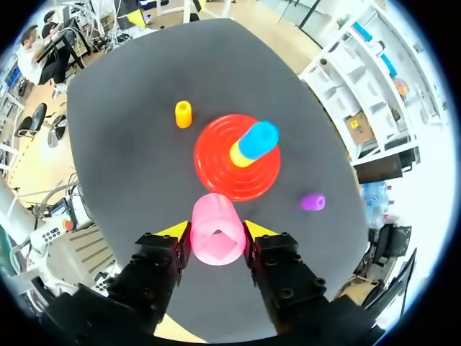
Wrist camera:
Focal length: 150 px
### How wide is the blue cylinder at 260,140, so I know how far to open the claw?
1.5 inches.

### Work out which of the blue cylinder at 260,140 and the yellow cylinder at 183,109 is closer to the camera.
The blue cylinder.

